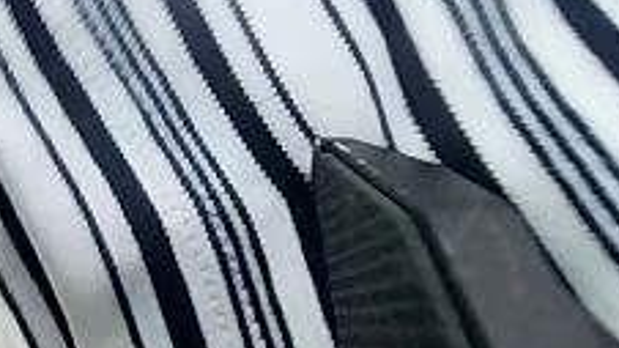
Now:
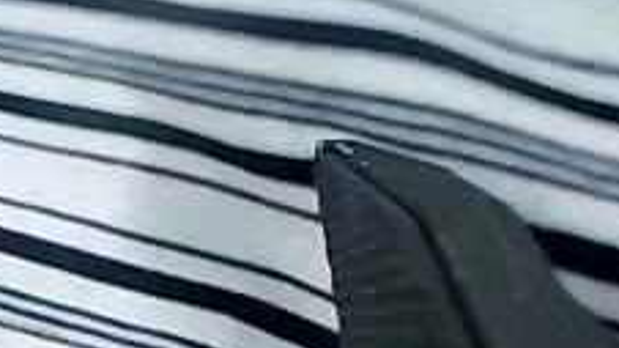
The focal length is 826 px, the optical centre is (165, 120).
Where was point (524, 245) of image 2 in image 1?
on the gripper
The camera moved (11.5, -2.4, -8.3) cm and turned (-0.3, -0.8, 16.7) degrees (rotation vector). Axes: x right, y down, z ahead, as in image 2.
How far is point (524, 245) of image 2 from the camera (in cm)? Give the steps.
Same point in image 1: it moves with the camera, so can't triangulate
Estimated depth ≈ 6.9 cm
